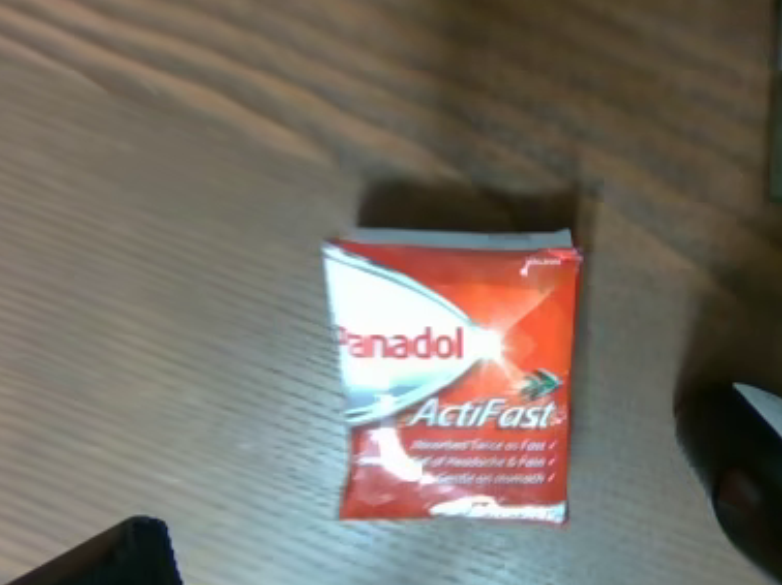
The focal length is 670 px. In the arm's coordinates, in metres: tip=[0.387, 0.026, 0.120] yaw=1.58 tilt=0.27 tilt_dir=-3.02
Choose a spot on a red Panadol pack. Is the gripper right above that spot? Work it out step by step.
Red Panadol pack: at (452, 300)
Spot straight below the gripper: (484, 370)
Offset right in the picture ≈ -0.009 m
Offset up in the picture ≈ 0.020 m
Picture right, in the arm's axes = (cos(yaw), sin(yaw)) = (cos(1.58), sin(1.58)) = (-0.009, 1.000)
Picture up, in the arm's axes = (-sin(yaw), cos(yaw)) = (-1.000, -0.009)
Move = offset right × picture right + offset up × picture up = -0.009 × (-0.009, 1.000) + 0.020 × (-1.000, -0.009) = (-0.020, -0.009) m
Target = tip + move = (0.387, 0.026) + (-0.020, -0.009) = (0.367, 0.017) m
Distance to move = √((-0.020)² + (-0.009)²) = 0.022 m
Lined up (within 0.02 m)? 0.022 ≥ 0.02, so no
